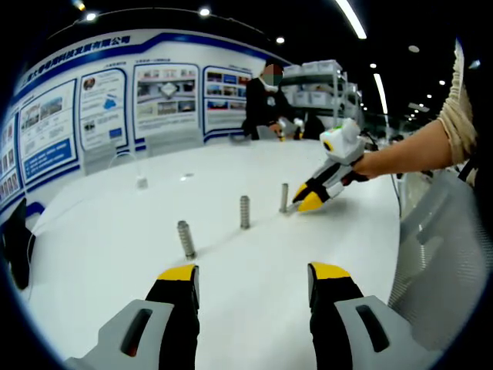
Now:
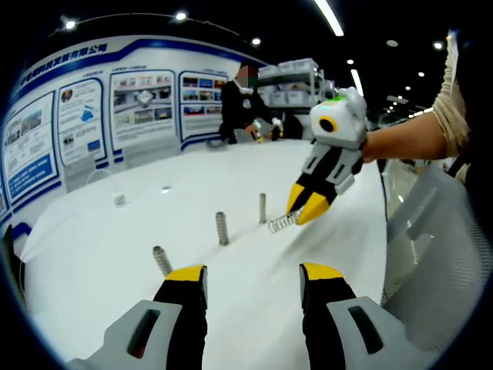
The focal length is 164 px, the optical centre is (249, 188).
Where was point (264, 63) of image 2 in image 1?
[288, 62]
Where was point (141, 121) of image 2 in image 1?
[164, 112]
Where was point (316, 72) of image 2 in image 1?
[340, 75]
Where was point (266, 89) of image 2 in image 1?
[289, 88]
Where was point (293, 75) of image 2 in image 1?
[316, 75]
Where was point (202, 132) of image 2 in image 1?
[225, 127]
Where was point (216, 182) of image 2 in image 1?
[239, 173]
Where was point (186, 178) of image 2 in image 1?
[209, 168]
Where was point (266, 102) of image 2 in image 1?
[289, 101]
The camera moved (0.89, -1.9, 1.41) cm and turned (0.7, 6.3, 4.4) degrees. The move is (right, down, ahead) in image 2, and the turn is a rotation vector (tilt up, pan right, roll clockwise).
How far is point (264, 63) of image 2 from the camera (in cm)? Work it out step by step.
In image 1: (288, 62)
Lens distortion: too large to triangulate
Depth by eye: about 296.8 cm
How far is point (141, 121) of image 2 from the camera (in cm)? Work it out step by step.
In image 1: (164, 112)
Lens distortion: too large to triangulate
Depth by eye: about 161.5 cm
